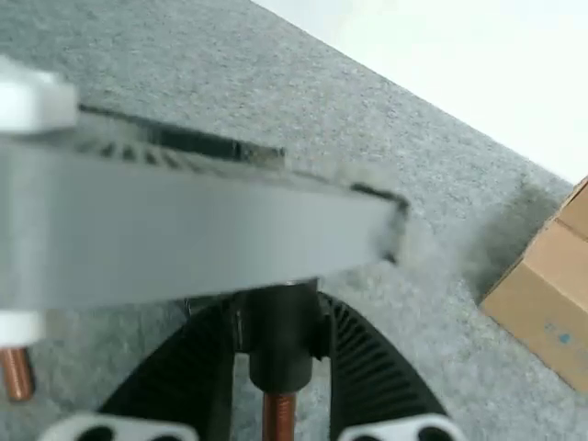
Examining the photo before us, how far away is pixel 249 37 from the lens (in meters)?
0.493

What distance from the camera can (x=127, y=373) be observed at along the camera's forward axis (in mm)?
196

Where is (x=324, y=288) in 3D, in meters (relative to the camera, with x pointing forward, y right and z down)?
(0.256, 0.013, 0.042)

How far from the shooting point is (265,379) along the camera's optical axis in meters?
0.113

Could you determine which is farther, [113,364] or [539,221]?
[539,221]

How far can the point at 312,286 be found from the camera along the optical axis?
0.111m

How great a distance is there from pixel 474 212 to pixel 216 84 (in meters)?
0.264

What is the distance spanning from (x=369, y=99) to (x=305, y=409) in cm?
34.2

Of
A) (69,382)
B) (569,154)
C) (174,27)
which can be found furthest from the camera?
(174,27)

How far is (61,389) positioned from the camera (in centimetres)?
18.5

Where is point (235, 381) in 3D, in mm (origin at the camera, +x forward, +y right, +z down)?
(203, -34, 79)

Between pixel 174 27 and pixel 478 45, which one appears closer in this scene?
pixel 478 45

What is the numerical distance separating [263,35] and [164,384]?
0.496m

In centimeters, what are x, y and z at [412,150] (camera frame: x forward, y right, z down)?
(39.8, 10.4, -6.8)

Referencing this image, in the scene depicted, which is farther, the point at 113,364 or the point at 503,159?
the point at 503,159

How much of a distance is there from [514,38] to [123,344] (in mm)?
413

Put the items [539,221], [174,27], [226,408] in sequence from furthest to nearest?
[174,27]
[539,221]
[226,408]

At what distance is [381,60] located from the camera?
479mm

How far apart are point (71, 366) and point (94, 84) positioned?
252 mm

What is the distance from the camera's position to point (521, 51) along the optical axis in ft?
1.286

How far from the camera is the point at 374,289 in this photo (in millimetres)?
264

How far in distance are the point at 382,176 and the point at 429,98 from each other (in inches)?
6.51

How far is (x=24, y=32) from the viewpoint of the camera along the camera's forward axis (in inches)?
15.30
